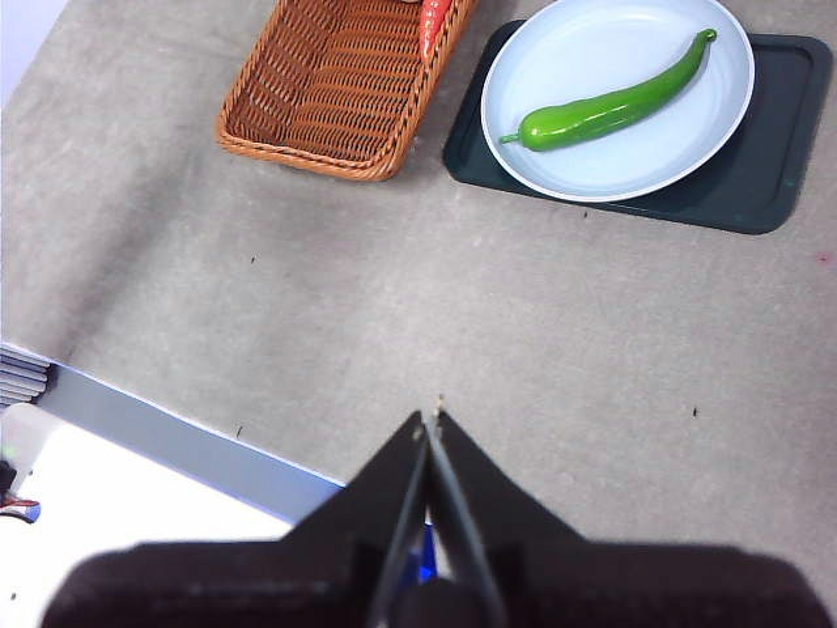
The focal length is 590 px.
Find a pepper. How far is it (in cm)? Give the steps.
Location: (580, 121)
Endpoints: (523, 146), (701, 61)
Span in the image = √((701 − 523)² + (146 − 61)²) = 197 px
Actual span ≈ 14.2 cm
Depth = focal length × actual span / span in the image = 590 × 14.2 / 197 = 42.5 cm
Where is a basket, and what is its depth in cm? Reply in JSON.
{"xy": [330, 94], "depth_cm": 56.1}
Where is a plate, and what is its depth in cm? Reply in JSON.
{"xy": [582, 49], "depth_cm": 49.5}
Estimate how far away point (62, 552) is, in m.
0.505
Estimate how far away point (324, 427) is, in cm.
46.5
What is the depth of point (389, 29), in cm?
56.4
